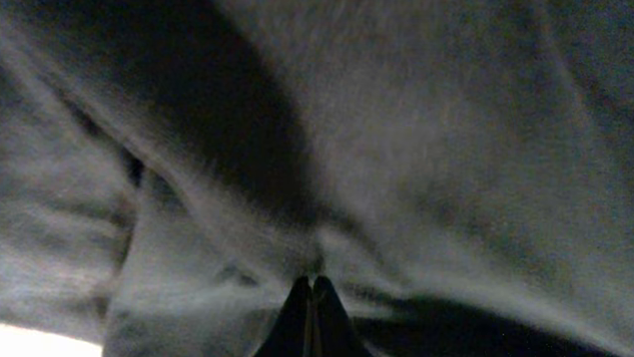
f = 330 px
**Question:** Tell me how far it is between pixel 508,146 and pixel 202,311.
[A] 4 centimeters
[B] 11 centimeters
[C] 7 centimeters
**Answer:** B

**Question:** What's the as-the-crow-flies distance from pixel 581,146 to pixel 549,299?
[A] 9 centimeters
[B] 5 centimeters
[C] 15 centimeters
**Answer:** B

**Question:** What distance separates pixel 581,146 from the camera?
[A] 5 centimeters
[B] 3 centimeters
[C] 2 centimeters
[D] 7 centimeters
**Answer:** D

**Question:** I want the depth gap: how far behind pixel 508,146 is pixel 202,311?
[A] 5 centimeters
[B] 9 centimeters
**Answer:** A

**Question:** Give me the depth of pixel 405,204.
[A] 16 centimeters
[B] 5 centimeters
[C] 3 centimeters
[D] 9 centimeters
**Answer:** D

**Question:** What's the distance to pixel 549,299 from the camera position?
[A] 20 centimeters
[B] 9 centimeters
**Answer:** B

**Question:** Estimate how far from the lens pixel 347,327 is.
[A] 6 centimeters
[B] 20 centimeters
[C] 34 centimeters
[D] 11 centimeters
**Answer:** A

